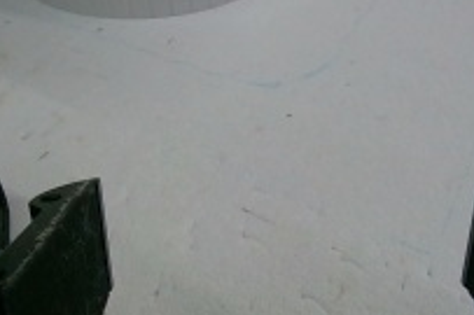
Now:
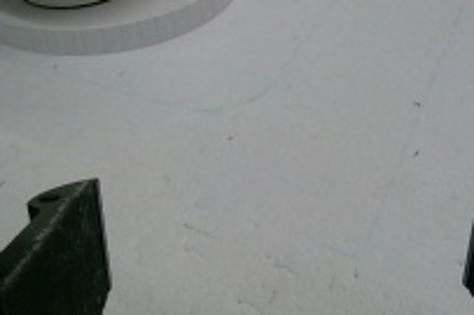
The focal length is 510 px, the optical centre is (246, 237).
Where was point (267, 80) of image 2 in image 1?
[327, 54]
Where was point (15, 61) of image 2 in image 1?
[56, 22]
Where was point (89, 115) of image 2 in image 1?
[137, 84]
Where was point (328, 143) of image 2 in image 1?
[395, 126]
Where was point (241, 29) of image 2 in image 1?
out of view
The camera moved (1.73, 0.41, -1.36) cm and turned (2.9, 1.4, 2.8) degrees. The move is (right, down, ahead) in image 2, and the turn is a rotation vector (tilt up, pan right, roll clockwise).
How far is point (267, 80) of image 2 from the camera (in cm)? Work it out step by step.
Same point in image 1: (327, 54)
Lens distortion: small
Without the rotation = (327, 54) rotated by (-2.9, -1.4, -2.8) degrees = (305, 80)
Parallax in x = 305 − 267 = 38 px
Pixels from centre = 305 − 246 = 59 px
Depth = (focal length × move right − pixels from centre × move ahead) / parallax = (510 × 1.73 − 59 × (-1.36)) / 38 = (882.3 − (-80.24)) / 38 = 962.54 / 38 = 25.3 cm
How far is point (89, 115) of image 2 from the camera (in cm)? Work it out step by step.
Same point in image 1: (137, 84)
Lens distortion: small
Without the rotation = (137, 84) rotated by (-2.9, -1.4, -2.8) degrees = (119, 117)
Parallax in x = 119 − 89 = 30 px
Pixels from centre = 119 − 246 = -127 px
Depth = (focal length × move right − pixels from centre × move ahead) / parallax = (510 × 1.73 − (-127) × (-1.36)) / 30 = (882.3 − 172.72) / 30 = 709.58 / 30 = 23.7 cm
